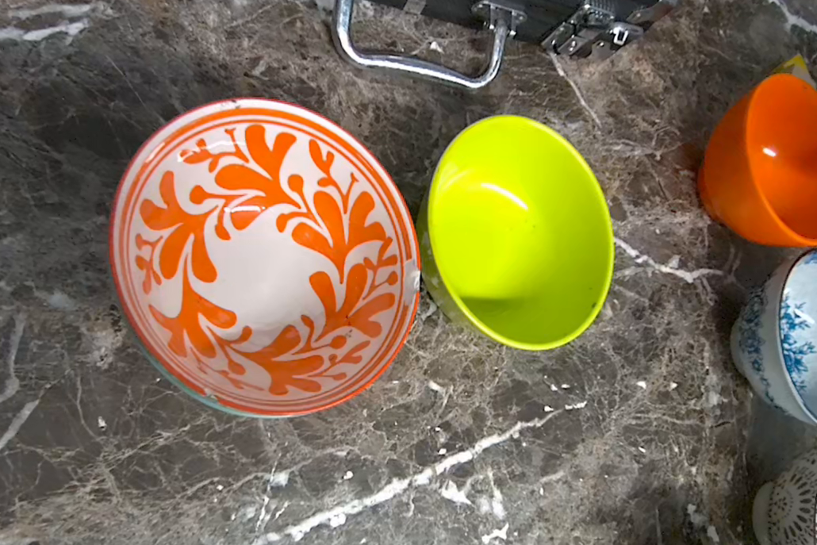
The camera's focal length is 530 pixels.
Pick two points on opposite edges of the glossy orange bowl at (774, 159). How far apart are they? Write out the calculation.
Physical size ≈ 11.2 cm
Edges: (774, 74), (774, 245)
Size in pixels = 245 − 74 = 171 px
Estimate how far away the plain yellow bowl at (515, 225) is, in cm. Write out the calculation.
Physical size ≈ 10.3 cm
Edges: (427, 200), (612, 265)
Size in pixels = √((612 − 427)² + (265 − 200)²) = 196 px
Distance from the camera = focal length × physical size / size in pixels = 530 × 10.3 / 196 = 27.9 cm
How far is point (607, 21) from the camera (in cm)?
31.5
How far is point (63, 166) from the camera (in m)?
0.23
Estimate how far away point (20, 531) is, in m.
0.21
